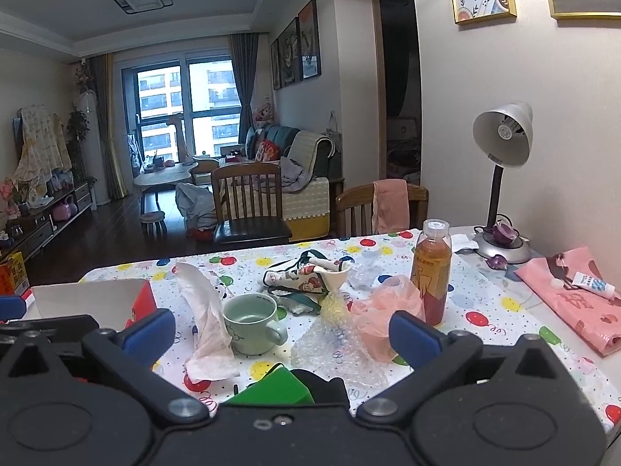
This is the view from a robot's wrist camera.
A gripper closing on the green-and-white mug needs an opening of about 7.7 cm.
The picture puts the printed fabric pouch at pixel 302,284 at a depth of 60.5 cm.
The picture puts the green-and-white mug at a depth of 46.4 cm.
The straight-line distance between the green-and-white mug at pixel 252,324 and the printed fabric pouch at pixel 302,284 is 16.6 cm.
